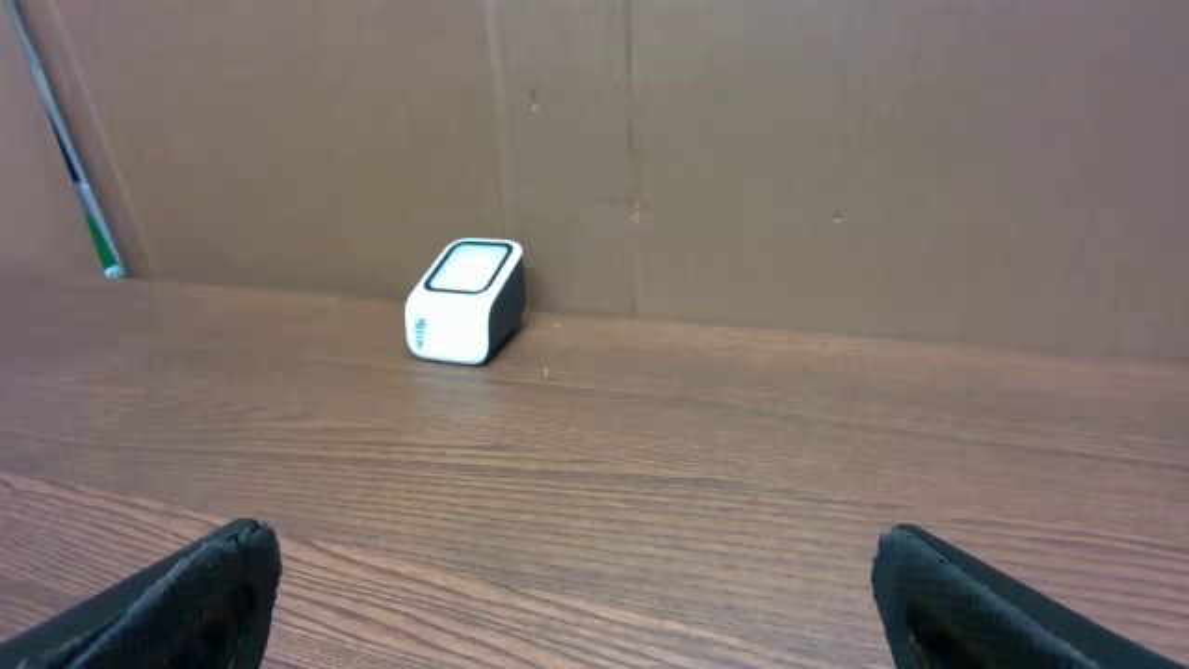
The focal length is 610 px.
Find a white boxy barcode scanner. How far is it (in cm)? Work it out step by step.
Pixel: (465, 307)
Edges: (407, 301), (524, 301)
Size in pixels = 524 - 407 = 117 px
Real size: about 11.5 cm
Depth = focal length * real size / size in pixels = 610 * 11.5 / 117 = 60.0 cm
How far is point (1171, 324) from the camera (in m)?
0.509
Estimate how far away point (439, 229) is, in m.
0.707
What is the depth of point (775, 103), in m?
0.536
